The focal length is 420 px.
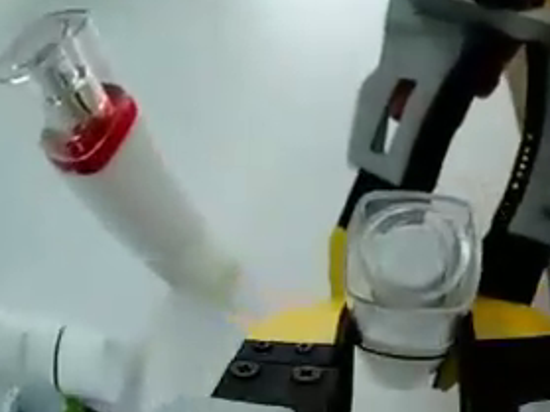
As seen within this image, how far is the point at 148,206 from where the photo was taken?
172 mm

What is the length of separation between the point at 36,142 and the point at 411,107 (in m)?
0.380

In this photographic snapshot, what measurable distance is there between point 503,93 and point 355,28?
154mm

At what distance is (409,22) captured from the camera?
0.118 meters

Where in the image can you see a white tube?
(52,351)

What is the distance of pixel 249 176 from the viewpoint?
0.937ft

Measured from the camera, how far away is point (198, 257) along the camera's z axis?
0.696 ft

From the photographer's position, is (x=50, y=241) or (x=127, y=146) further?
(x=50, y=241)

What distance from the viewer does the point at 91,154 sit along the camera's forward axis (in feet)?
0.468

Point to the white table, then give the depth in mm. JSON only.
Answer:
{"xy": [251, 30], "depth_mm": 390}

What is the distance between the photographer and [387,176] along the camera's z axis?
0.133 meters

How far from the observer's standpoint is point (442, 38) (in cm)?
11.2

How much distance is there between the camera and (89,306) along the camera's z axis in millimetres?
257

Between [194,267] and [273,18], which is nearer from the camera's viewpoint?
[194,267]

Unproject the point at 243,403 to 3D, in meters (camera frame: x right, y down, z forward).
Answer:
(-0.008, 0.038, 0.074)

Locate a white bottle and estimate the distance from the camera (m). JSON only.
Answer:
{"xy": [405, 273], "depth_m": 0.088}

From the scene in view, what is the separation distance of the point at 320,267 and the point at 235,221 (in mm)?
64

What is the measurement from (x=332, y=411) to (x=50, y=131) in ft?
0.435

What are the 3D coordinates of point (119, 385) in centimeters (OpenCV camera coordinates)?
(-9.4, 10.4, 21.2)

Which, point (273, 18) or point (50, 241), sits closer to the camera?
point (50, 241)
